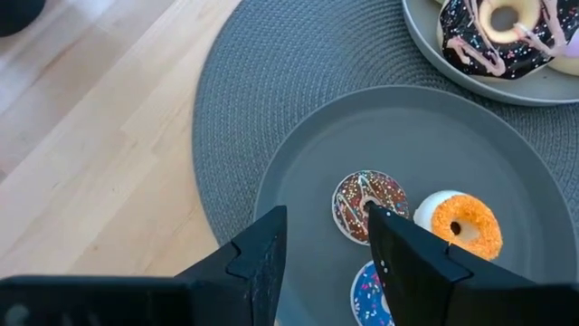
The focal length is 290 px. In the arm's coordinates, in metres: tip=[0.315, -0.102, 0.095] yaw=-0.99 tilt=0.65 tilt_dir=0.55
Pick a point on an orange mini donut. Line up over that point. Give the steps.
Orange mini donut: pixel (450, 213)
Where the gripper would land: (305, 236)
Gap right in the picture ≈ 0.088 m
Gap up in the picture ≈ 0.012 m
Picture right, in the arm's axes = (cos(yaw), sin(yaw)) = (cos(-0.99), sin(-0.99)) = (0.549, -0.836)
Picture up, in the arm's axes = (-sin(yaw), cos(yaw)) = (0.836, 0.549)
Move = gap right × picture right + gap up × picture up = 0.088 × (0.549, -0.836) + 0.012 × (0.836, 0.549) = (0.058, -0.067) m
Target = tip + move = (0.315, -0.102) + (0.058, -0.067) = (0.373, -0.169) m
Length of the move = √(0.058² + (-0.067)²) = 0.089 m
Lined up before the move (within 0.02 m)? 0.089 ≥ 0.02, so no
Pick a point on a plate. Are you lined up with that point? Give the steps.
Plate: pixel (407, 131)
Where the gripper would land: (305, 236)
Gap right in the picture ≈ 0.076 m
Gap up in the picture ≈ 0.073 m
Picture right, in the arm's axes = (cos(yaw), sin(yaw)) = (cos(-0.99), sin(-0.99)) = (0.549, -0.836)
Picture up, in the arm's axes = (-sin(yaw), cos(yaw)) = (0.836, 0.549)
Move = gap right × picture right + gap up × picture up = 0.076 × (0.549, -0.836) + 0.073 × (0.836, 0.549) = (0.103, -0.023) m
Target = tip + move = (0.315, -0.102) + (0.103, -0.023) = (0.418, -0.125) m
Length of the move = √(0.103² + (-0.023)²) = 0.106 m
Lined up (within 0.02 m)? 0.106 ≥ 0.02, so no
